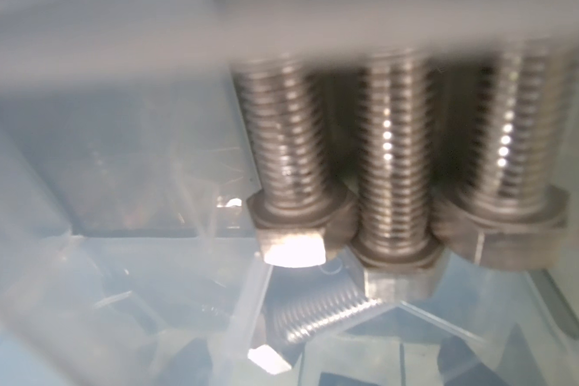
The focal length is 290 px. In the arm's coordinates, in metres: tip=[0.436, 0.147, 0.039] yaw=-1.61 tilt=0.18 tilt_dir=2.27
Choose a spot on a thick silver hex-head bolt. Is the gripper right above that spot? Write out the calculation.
Thick silver hex-head bolt: pixel (303, 207)
Spot straight below the gripper: (326, 301)
Gap right in the picture ≈ -0.003 m
Gap up in the picture ≈ 0.054 m
Picture right, in the arm's axes = (cos(yaw), sin(yaw)) = (cos(-1.61), sin(-1.61)) = (-0.039, -0.999)
Picture up, in the arm's axes = (-sin(yaw), cos(yaw)) = (0.999, -0.039)
Move = gap right · picture right + gap up · picture up = -0.003 · (-0.039, -0.999) + 0.054 · (0.999, -0.039) = (0.054, 0.001) m
Target = tip + move = (0.436, 0.147) + (0.054, 0.001) = (0.490, 0.148) m
Distance to move = √(0.054² + 0.001²) = 0.054 m
Lined up (within 0.02 m)? 0.054 ≥ 0.02, so no
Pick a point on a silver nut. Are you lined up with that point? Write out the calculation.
Silver nut: pixel (303, 240)
Spot straight below the gripper: (326, 301)
Gap right in the picture ≈ -0.003 m
Gap up in the picture ≈ 0.049 m
Picture right, in the arm's axes = (cos(yaw), sin(yaw)) = (cos(-1.61), sin(-1.61)) = (-0.039, -0.999)
Picture up, in the arm's axes = (-sin(yaw), cos(yaw)) = (0.999, -0.039)
Move = gap right · picture right + gap up · picture up = -0.003 · (-0.039, -0.999) + 0.049 · (0.999, -0.039) = (0.049, 0.001) m
Target = tip + move = (0.436, 0.147) + (0.049, 0.001) = (0.485, 0.148) m
Distance to move = √(0.049² + 0.001²) = 0.049 m
Lined up (within 0.02 m)? 0.049 ≥ 0.02, so no
